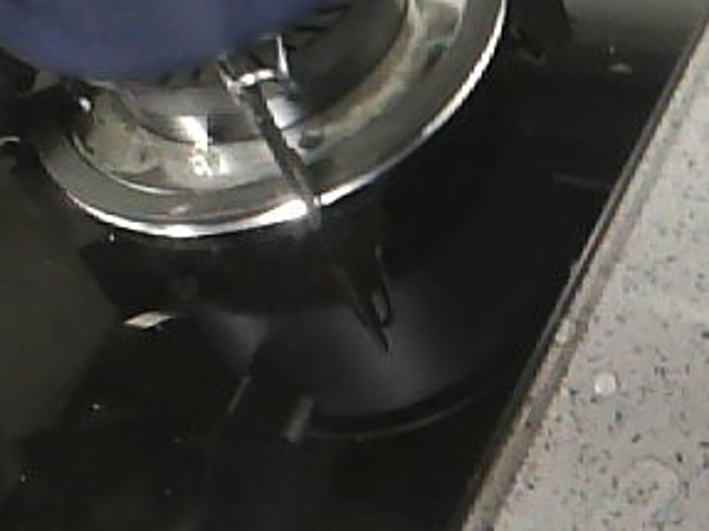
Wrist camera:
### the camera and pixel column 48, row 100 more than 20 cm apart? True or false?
True.

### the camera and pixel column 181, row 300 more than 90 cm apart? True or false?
False.

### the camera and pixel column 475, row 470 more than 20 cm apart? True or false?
True.

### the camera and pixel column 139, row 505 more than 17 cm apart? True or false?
True.

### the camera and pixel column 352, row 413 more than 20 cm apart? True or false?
True.

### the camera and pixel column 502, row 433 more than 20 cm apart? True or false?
True.

